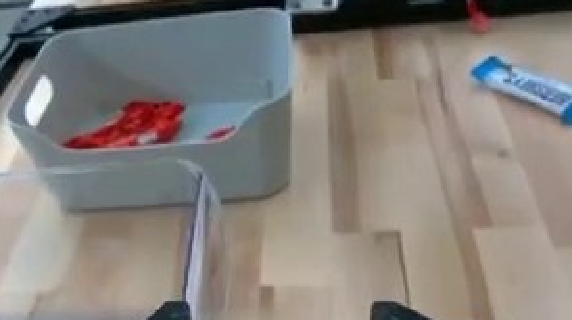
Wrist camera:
Judging by the image, how wide do you think the grey bin is in cm?
19.2cm
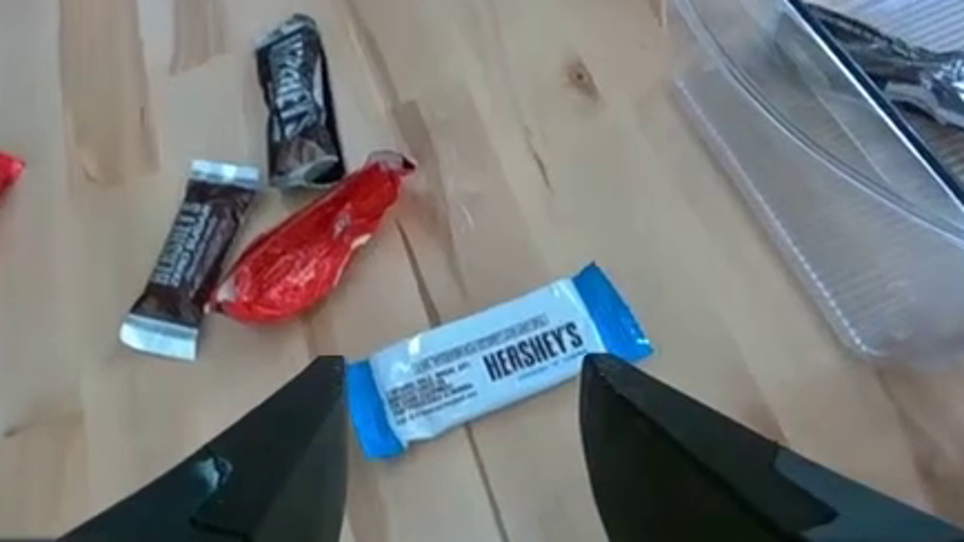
Judging by the image, how wide do you think the red candy near [292, 265] is in cm?
2.5cm
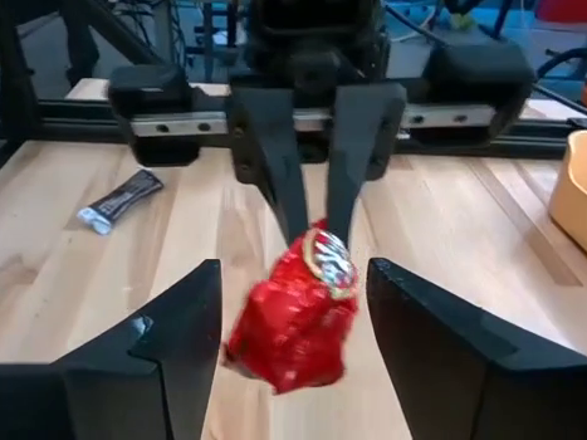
Judging by the image, how wide do you think the bright red candy is in cm?
2.6cm
